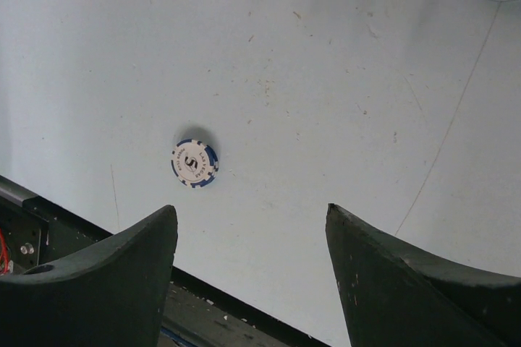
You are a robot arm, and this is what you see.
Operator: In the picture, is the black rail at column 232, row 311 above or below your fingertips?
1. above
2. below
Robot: 2
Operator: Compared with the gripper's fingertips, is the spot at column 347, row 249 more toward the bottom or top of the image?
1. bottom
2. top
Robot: 1
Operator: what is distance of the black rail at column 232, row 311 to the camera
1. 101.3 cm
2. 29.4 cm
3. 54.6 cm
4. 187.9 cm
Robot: 2
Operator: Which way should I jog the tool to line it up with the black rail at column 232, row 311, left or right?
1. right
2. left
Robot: 2
